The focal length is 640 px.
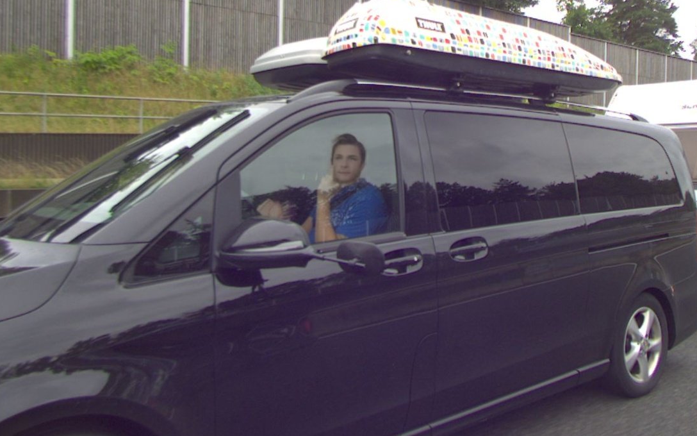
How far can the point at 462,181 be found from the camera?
11.0ft

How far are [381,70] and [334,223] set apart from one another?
971mm

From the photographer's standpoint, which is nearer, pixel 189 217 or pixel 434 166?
pixel 434 166

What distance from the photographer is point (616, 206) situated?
386 centimetres

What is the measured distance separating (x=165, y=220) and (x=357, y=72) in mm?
1549

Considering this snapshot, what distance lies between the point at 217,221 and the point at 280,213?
0.41m

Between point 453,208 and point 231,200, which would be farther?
point 453,208

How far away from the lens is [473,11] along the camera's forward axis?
326 centimetres

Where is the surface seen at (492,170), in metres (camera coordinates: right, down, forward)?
(0.74, -0.23, 3.23)

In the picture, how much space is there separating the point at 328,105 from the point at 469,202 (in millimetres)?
1411

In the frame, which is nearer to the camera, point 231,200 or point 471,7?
point 231,200

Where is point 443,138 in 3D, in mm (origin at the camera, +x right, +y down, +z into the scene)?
(520, -414, 3420)

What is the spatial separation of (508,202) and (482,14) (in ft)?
3.34

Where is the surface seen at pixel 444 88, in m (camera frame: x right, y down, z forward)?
(0.51, -0.67, 3.33)

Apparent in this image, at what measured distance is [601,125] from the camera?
12.9ft

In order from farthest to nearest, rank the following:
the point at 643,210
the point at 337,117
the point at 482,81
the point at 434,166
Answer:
the point at 643,210 → the point at 482,81 → the point at 337,117 → the point at 434,166

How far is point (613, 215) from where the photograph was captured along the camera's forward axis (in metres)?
3.69

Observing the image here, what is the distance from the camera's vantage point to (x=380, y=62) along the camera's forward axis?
3.91 metres

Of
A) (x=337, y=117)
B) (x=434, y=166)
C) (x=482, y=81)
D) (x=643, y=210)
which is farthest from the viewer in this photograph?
(x=643, y=210)

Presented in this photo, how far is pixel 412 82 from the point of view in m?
3.75

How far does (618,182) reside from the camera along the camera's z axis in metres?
3.75

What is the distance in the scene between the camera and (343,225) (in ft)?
13.6

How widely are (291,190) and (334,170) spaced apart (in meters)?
0.22
